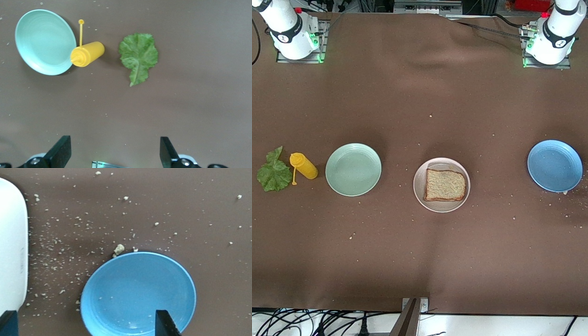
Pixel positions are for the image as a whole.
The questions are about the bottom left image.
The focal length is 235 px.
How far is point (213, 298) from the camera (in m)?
0.430
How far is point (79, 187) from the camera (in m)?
0.359
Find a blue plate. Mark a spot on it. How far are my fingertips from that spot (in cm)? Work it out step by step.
Where the fingertips would meet: at (87, 315), depth: about 16.4 cm
Blue plate: at (138, 300), depth: about 41.6 cm
Ahead = object depth - fingertip depth = 41.6 - 16.4 = 25.2 cm
Right of the fingertips: about 7.6 cm
Down from the fingertips: about 6.9 cm
Total distance = sqrt(ahead^2 + right^2 + down^2) = sqrt(25.2^2 + 7.6^2 + 6.9^2) = 27.2 cm
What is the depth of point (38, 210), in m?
0.366
